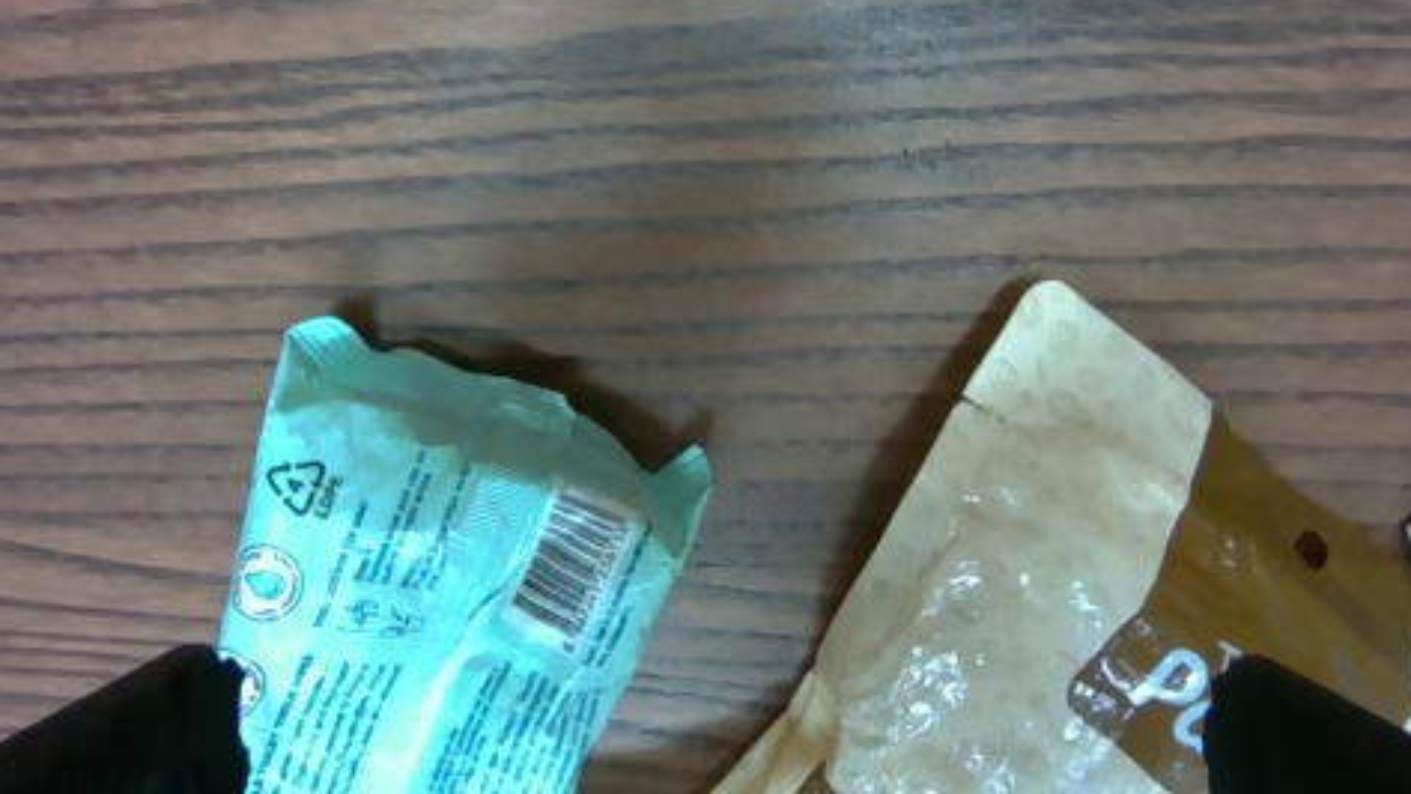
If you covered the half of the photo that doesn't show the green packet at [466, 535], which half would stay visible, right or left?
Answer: left
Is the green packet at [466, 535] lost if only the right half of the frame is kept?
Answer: yes
